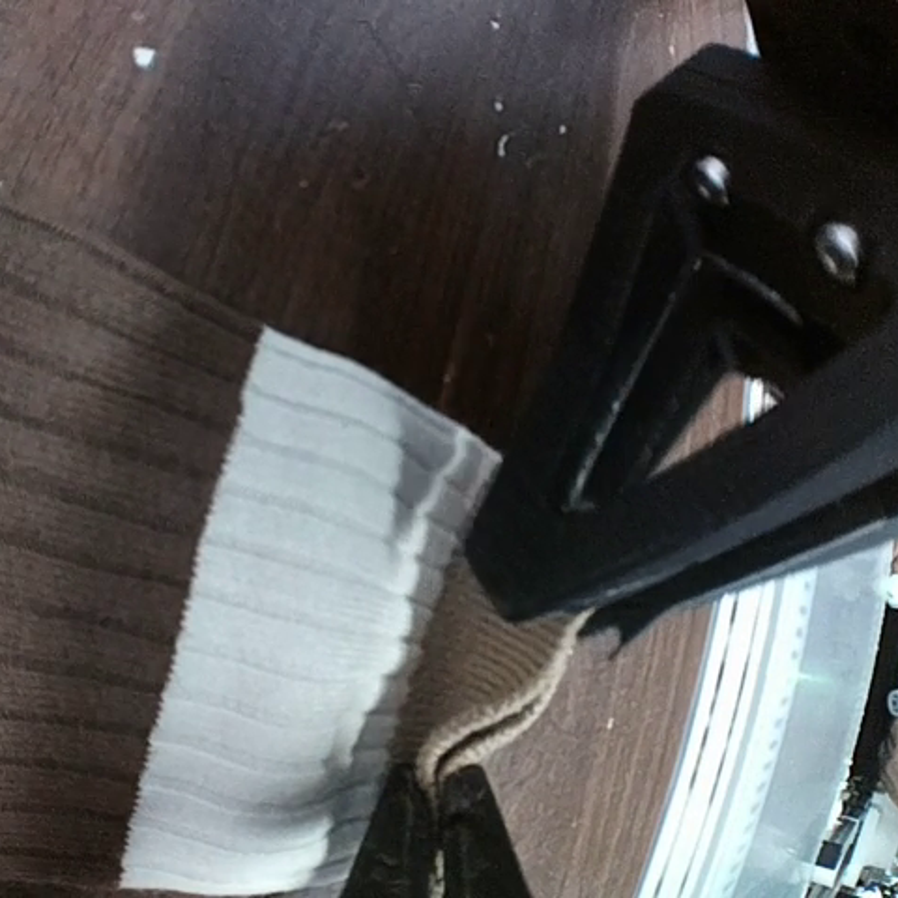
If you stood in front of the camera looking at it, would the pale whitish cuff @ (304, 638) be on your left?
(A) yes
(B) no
B

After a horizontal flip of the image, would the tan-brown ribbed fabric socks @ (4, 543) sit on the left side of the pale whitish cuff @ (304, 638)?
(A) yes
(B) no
B

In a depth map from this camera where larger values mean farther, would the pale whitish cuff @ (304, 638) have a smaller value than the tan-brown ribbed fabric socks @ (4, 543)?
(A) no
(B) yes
A

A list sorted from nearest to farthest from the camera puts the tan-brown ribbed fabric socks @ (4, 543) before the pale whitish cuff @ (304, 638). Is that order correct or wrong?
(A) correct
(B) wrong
A

